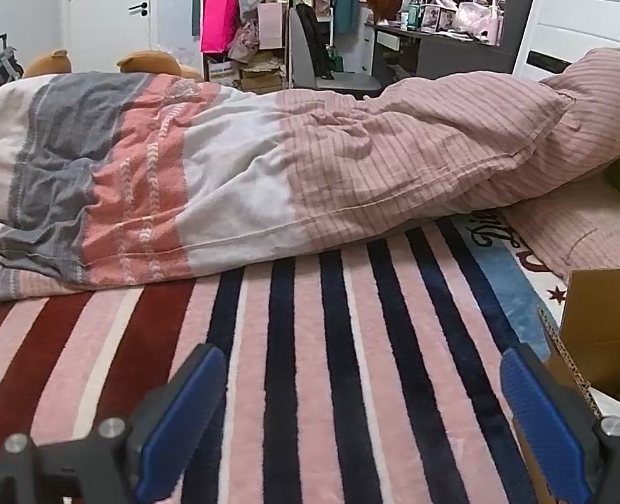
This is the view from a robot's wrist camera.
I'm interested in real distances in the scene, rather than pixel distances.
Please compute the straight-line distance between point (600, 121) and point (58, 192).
approx. 0.838 m

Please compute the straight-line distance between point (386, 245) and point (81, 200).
approx. 0.461 m

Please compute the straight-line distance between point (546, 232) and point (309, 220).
approx. 0.375 m

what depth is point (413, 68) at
approx. 1.377 m

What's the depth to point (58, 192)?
approx. 0.492 m

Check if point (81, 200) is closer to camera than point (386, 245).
yep

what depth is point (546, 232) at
approx. 0.527 m

